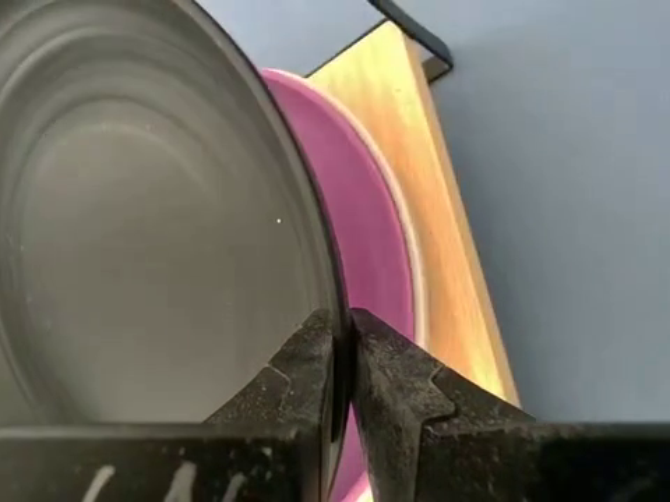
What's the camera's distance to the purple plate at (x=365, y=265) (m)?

about 0.152 m

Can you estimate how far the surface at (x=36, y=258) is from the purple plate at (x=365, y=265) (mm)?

about 115 mm

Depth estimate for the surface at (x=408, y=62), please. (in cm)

about 18.4 cm

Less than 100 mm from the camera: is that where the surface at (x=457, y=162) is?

no

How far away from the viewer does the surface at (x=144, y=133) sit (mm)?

about 129 mm

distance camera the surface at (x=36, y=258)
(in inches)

about 6.0 in

